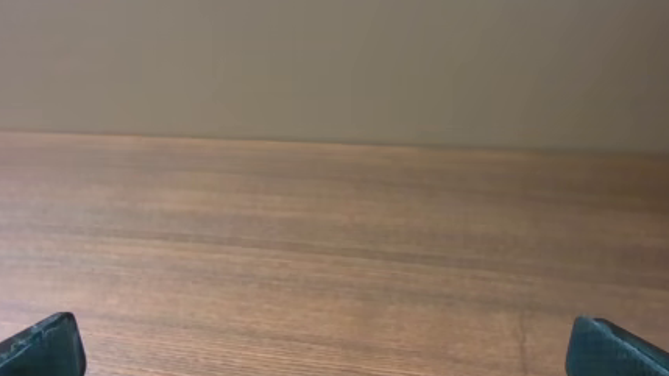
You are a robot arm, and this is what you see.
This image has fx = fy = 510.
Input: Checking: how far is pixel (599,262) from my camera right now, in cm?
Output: 41.4
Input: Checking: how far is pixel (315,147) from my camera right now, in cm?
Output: 62.8
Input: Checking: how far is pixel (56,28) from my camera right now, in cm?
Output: 61.8
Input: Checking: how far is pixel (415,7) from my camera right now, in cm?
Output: 53.7
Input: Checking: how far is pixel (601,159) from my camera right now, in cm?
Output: 57.4
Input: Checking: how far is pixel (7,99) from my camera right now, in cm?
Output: 68.4
